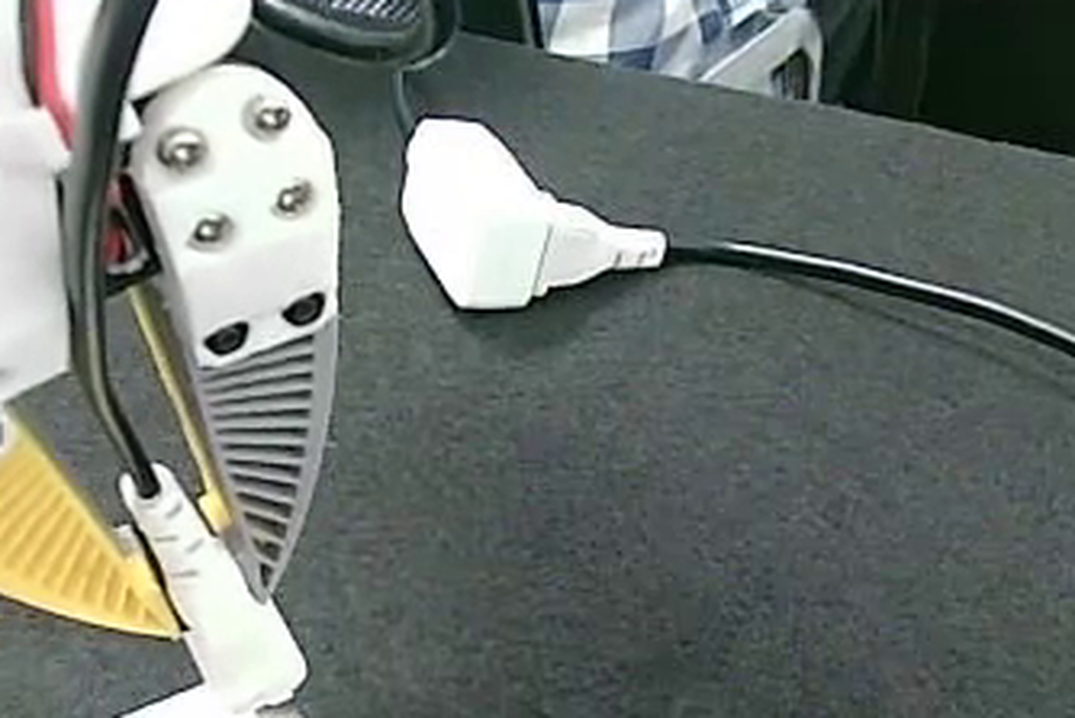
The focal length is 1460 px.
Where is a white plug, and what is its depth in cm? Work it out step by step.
Position in the image: (503, 243)
Edge pixels: (472, 306), (541, 190)
Size in pixels = √((541 − 472)² + (306 − 190)²) = 135 px
Real size ≈ 3.1 cm
Depth = focal length × real size / size in pixels = 1460 × 3.1 / 135 = 33.5 cm
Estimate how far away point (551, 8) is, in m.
0.683
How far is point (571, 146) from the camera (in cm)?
39.5
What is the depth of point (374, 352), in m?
0.325
